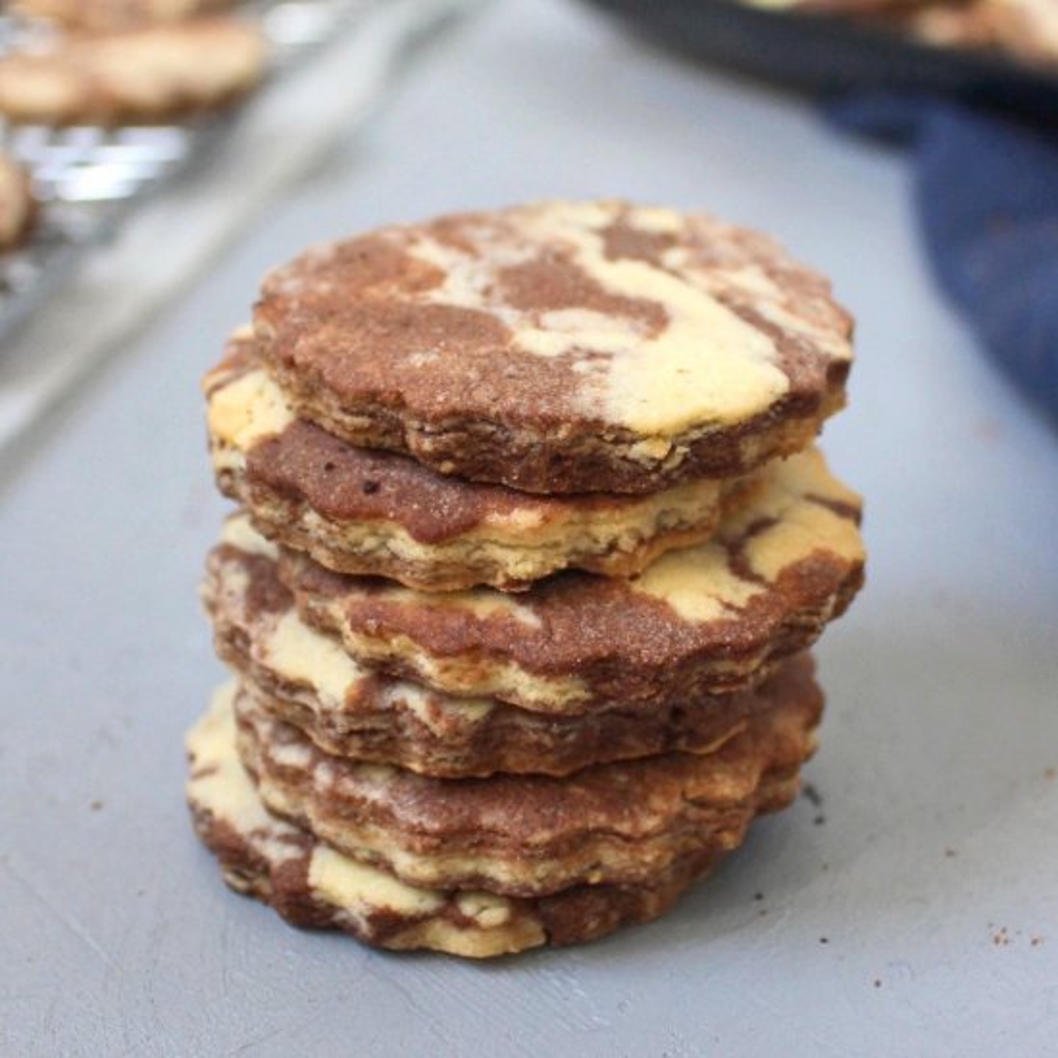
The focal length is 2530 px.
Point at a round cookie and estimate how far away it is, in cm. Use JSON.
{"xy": [560, 347], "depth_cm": 27.0}
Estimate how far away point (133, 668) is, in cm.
33.2
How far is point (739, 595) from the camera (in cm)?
27.2
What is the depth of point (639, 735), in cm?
27.3
